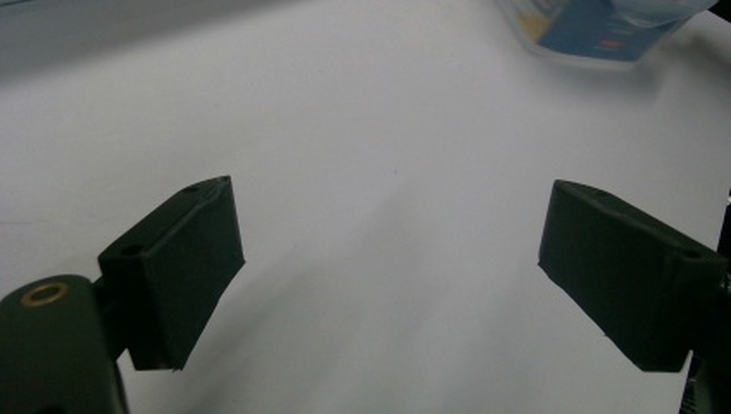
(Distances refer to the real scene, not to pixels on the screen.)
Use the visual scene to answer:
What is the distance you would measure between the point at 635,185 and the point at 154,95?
25.8 centimetres

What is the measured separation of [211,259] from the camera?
8.6 centimetres

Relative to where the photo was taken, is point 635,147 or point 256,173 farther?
point 635,147

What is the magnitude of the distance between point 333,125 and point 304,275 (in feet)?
0.250

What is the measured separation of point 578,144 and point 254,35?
19.6 cm

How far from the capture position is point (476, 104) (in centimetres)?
21.6

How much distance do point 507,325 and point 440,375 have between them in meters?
0.036

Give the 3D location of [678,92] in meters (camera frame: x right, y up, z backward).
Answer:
(0.256, 0.094, -0.303)

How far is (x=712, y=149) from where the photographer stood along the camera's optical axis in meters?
0.269

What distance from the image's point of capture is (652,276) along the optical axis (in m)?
0.071

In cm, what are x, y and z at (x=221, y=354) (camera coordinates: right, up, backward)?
(-4.4, -4.5, -11.3)

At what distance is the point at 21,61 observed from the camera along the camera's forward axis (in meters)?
0.148

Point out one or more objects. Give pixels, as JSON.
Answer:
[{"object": "container", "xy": [604, 26]}]

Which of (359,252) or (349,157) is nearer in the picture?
(359,252)

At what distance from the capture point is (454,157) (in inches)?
7.36

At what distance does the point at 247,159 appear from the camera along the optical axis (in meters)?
0.153

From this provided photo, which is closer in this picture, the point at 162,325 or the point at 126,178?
the point at 162,325

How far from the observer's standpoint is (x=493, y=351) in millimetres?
138
